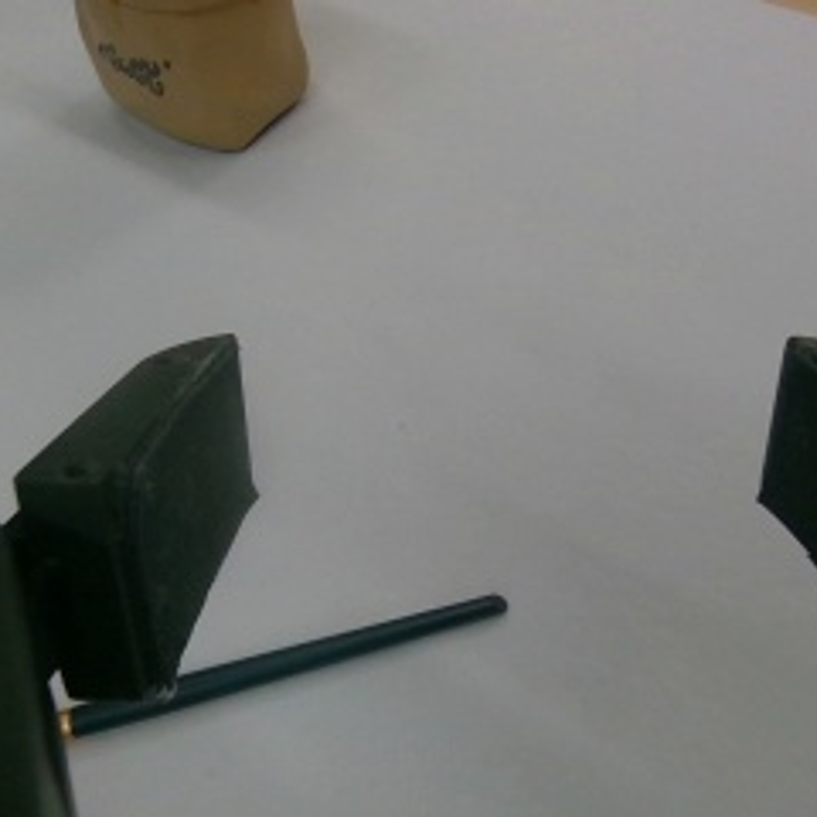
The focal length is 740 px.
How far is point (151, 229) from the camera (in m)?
0.270
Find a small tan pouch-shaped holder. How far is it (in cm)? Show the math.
Location: (202, 66)
Edge pixels: (100, 74), (304, 74)
Size in the image = 304 − 100 = 204 px
Real size ≈ 7.6 cm
Distance from the camera = focal length × real size / size in the image = 740 × 7.6 / 204 = 27.6 cm
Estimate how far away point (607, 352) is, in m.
0.243
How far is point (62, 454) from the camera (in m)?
0.075
